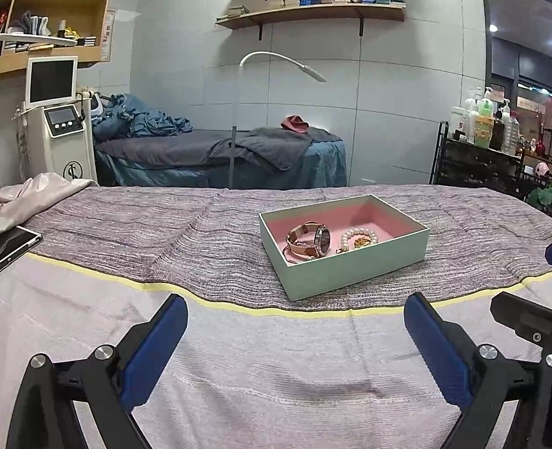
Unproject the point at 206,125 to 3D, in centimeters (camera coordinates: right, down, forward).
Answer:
(-55.2, -76.2, 196.7)

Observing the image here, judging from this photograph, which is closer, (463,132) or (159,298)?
(159,298)

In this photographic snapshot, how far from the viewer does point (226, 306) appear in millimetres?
281

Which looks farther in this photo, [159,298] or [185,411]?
[159,298]

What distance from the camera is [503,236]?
35.4 cm

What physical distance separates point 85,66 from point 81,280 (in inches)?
70.36

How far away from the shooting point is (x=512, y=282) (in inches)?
9.86

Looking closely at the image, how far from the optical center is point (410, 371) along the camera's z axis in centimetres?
18.2

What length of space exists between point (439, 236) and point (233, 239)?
33.5 cm

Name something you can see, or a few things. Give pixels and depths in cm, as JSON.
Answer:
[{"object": "bed", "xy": [251, 373], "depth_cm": 19.3}, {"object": "box", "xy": [357, 268], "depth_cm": 30.1}]

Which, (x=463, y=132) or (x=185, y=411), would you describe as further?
(x=463, y=132)

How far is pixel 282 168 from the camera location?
100.6 centimetres

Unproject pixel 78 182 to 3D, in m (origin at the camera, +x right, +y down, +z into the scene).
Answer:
(-0.566, -0.114, 0.616)

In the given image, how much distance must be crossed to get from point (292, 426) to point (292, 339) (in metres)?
0.094

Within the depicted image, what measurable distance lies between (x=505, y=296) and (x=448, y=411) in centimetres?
10.5

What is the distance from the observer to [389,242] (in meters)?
0.300

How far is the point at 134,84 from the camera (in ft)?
7.375

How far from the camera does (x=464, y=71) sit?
101.0 centimetres
